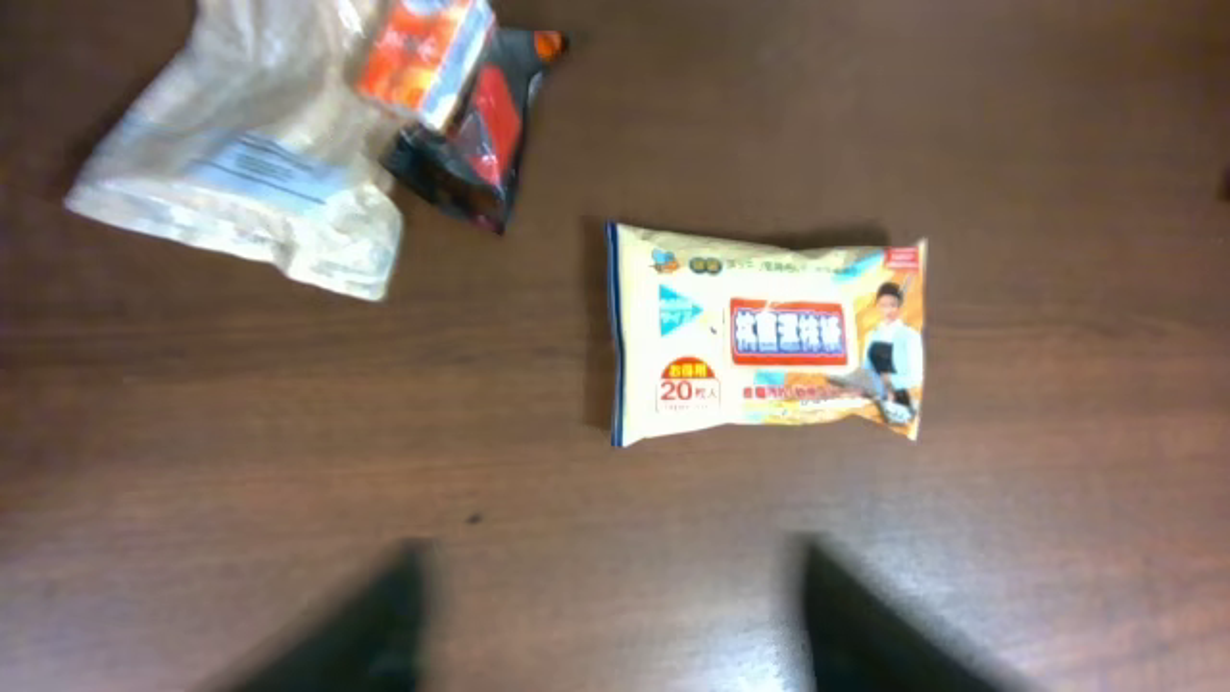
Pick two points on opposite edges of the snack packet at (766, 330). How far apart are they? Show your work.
True size ≈ 11.2 cm
Endpoints: (766, 247), (766, 423)
Size in pixels = 423 - 247 = 176 px
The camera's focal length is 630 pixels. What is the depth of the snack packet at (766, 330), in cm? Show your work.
Depth = focal length × true size / size in pixels = 630 × 11.2 / 176 = 40.1 cm
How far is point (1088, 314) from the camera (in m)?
0.499
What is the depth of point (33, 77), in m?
0.331
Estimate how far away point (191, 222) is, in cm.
31.9
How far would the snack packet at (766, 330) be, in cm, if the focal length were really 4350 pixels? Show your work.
Depth = focal length × true size / size in pixels = 4350 × 11.2 / 176 = 276.8 cm
